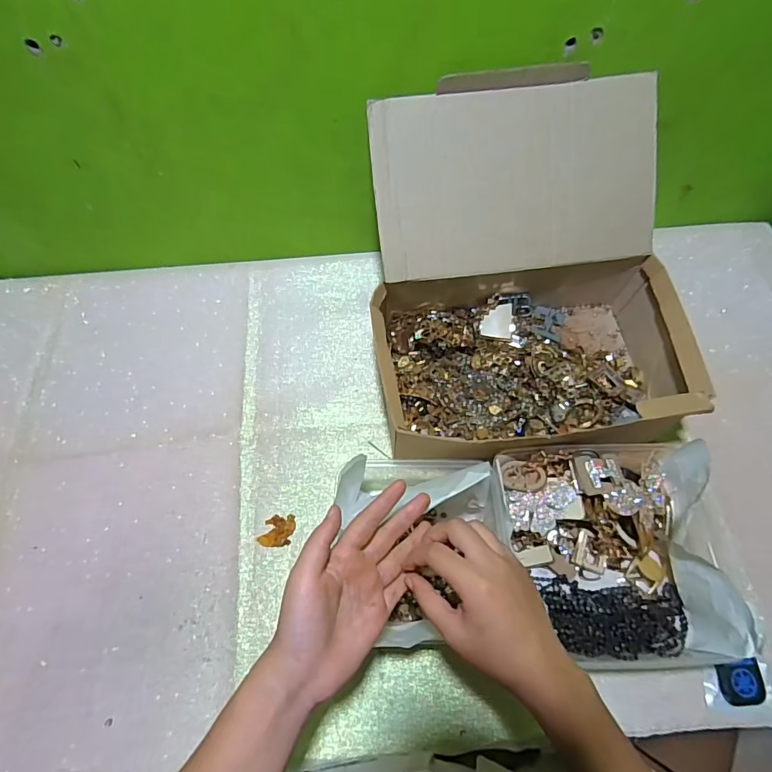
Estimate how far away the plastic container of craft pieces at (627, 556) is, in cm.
45.6
